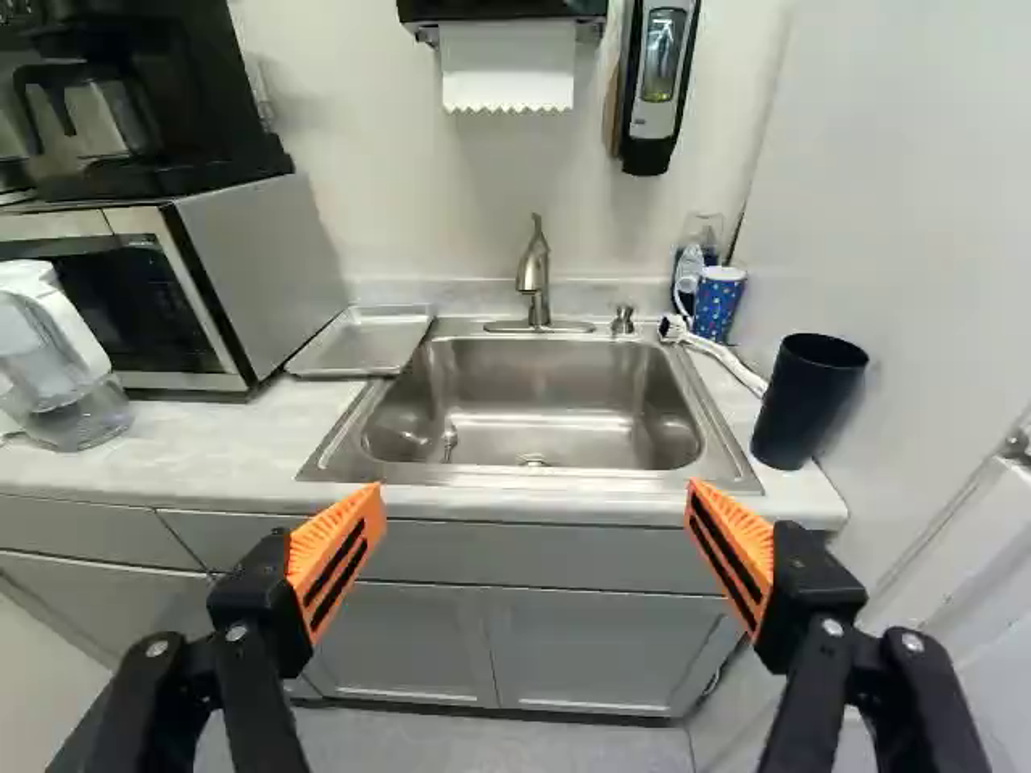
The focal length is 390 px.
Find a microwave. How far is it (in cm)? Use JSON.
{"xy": [202, 289], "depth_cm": 56.6}
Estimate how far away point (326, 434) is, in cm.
61.5
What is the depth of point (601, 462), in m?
0.847
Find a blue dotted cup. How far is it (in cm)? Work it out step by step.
Location: (720, 282)
Edge pixels: (704, 335), (727, 266)
Size in pixels = √((727 - 704)² + (335 - 266)²) = 73 px
True size ≈ 14.1 cm
Distance from the camera = focal length × true size / size in pixels = 390 × 14.1 / 73 = 75.3 cm
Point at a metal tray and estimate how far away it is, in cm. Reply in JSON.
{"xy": [374, 338], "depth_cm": 87.9}
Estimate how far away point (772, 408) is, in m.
0.503
